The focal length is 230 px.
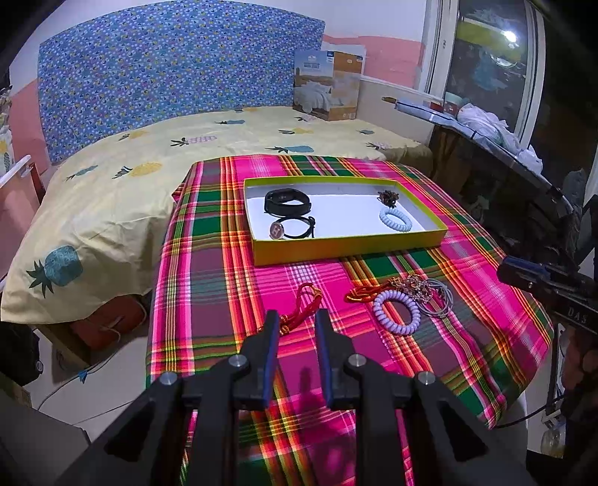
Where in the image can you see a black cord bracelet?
(299, 228)

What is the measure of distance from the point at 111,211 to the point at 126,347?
47.3 centimetres

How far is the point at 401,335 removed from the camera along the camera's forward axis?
0.631 ft

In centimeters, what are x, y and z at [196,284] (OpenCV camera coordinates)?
(-9.8, 2.7, 21.1)

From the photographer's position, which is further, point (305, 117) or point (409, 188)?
point (305, 117)

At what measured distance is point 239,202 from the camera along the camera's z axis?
33.0 cm

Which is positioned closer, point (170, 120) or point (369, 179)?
point (369, 179)

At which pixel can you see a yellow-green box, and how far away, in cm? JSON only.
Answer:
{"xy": [348, 247], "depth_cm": 25.1}

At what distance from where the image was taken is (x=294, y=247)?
0.232 metres

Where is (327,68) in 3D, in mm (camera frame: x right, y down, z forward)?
(200, -1187, 1079)

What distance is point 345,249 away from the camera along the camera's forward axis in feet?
0.828

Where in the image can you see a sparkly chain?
(413, 286)

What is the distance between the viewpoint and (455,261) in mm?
286

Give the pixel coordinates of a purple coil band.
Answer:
(396, 312)

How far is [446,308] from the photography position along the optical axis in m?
0.222

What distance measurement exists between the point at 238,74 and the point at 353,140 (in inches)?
35.22

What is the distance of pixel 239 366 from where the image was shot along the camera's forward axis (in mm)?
73

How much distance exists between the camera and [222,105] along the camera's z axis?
46.91 inches

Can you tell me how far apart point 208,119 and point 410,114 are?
103.4 cm

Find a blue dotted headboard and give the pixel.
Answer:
[168, 71]

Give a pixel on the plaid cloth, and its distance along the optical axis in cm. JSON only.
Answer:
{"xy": [224, 284], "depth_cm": 21.6}

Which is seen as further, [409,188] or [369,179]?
[409,188]

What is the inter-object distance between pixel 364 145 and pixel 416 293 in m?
0.920
